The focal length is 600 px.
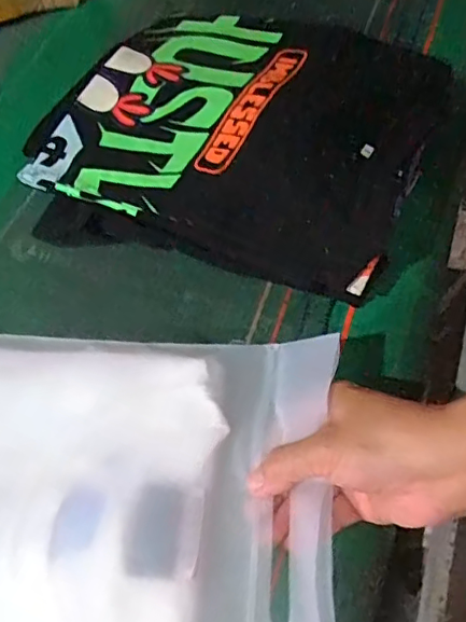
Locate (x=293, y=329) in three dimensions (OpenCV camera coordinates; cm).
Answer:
(4.3, 1.3, 42.7)

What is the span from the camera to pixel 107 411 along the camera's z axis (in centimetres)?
38.0

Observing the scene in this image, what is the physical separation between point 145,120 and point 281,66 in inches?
4.63

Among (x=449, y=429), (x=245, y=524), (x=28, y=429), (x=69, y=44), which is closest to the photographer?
(x=449, y=429)

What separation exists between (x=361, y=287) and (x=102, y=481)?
0.204 m

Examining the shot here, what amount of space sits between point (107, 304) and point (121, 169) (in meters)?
0.101

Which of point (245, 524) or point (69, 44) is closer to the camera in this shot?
point (245, 524)

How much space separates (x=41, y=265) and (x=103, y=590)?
0.246m

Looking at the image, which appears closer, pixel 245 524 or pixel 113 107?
pixel 245 524

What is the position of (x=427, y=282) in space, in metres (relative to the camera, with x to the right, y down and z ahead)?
(0.139, -0.020, 0.423)

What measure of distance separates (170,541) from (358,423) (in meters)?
0.122

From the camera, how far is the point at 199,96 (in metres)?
0.464

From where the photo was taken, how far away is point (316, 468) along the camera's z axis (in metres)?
0.323

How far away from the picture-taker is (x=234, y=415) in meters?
0.373

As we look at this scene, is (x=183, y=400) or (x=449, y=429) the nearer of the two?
(x=449, y=429)

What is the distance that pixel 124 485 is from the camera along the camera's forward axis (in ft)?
1.168

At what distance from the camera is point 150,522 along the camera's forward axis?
0.342 metres

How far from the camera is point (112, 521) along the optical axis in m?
0.345

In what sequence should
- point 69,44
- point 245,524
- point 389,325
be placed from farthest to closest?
point 69,44, point 389,325, point 245,524

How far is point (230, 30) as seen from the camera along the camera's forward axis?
51.0cm

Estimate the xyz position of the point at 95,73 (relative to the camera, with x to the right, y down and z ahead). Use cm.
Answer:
(-11.4, -19.6, 48.7)

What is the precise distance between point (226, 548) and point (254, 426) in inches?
2.77

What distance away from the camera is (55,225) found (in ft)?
1.561
